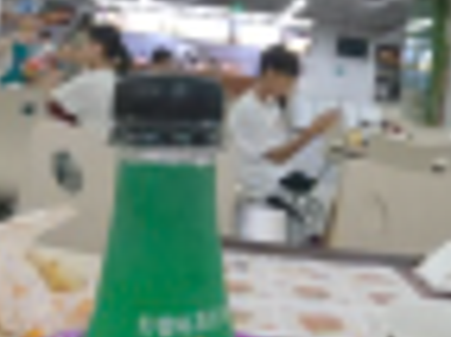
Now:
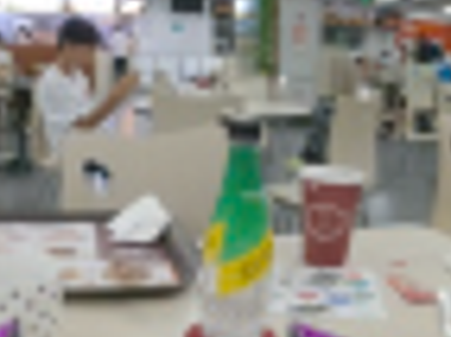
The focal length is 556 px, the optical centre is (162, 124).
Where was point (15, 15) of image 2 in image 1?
[180, 41]
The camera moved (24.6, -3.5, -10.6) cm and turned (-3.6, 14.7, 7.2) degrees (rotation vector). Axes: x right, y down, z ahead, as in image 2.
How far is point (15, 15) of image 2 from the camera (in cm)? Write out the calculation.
Match in image 1: (180, 41)
Lens distortion: too large to triangulate
Estimated depth ≈ 743.2 cm
